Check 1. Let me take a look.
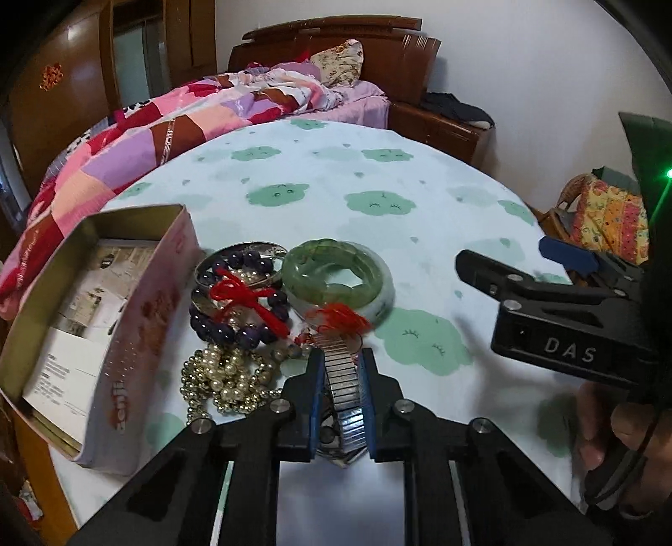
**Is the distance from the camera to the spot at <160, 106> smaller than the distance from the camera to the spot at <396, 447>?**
nope

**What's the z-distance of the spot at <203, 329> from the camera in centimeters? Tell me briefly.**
Depth: 13.2 cm.

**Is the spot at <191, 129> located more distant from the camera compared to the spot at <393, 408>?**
yep

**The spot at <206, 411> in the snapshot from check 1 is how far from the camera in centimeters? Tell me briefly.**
Around 12.0 cm.

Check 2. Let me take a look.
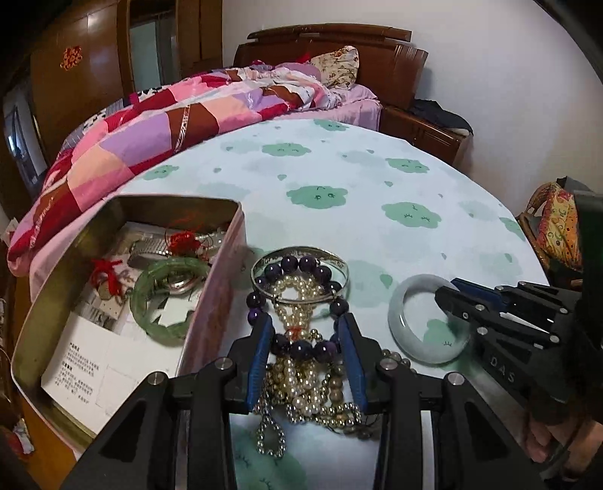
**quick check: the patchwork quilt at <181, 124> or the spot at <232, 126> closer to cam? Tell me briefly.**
The patchwork quilt at <181, 124> is nearer the lens.

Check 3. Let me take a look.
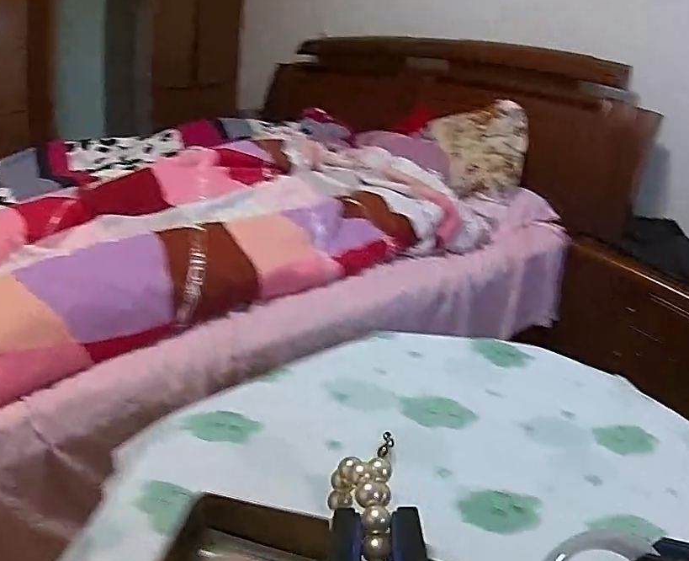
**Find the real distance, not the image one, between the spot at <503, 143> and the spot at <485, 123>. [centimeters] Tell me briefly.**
My estimate is 10.0 cm.

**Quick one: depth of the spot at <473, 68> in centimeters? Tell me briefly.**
I'd estimate 185.7 cm.

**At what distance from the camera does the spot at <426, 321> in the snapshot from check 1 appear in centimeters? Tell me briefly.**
I'd say 16.3 cm.

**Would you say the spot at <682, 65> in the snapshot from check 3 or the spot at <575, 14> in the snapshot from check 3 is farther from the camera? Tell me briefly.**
Probably the spot at <575, 14> in the snapshot from check 3.

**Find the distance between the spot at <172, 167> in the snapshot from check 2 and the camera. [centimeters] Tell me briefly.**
Somewhere near 27.1 cm.

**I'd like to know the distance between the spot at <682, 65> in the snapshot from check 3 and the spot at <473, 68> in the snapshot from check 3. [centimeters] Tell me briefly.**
Estimated: 78.7 cm.

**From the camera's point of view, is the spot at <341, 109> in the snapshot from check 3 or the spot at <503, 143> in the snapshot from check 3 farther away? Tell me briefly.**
The spot at <341, 109> in the snapshot from check 3, by depth.

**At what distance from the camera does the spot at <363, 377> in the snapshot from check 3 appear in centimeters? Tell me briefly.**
The spot at <363, 377> in the snapshot from check 3 sits about 47.5 cm away.

